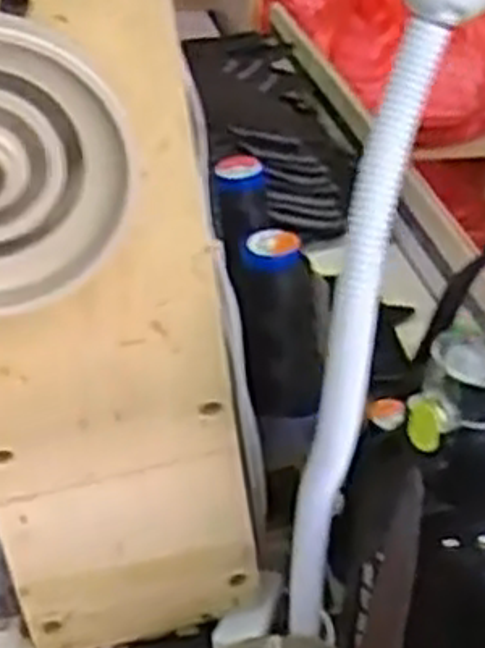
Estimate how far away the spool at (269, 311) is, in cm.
58.5
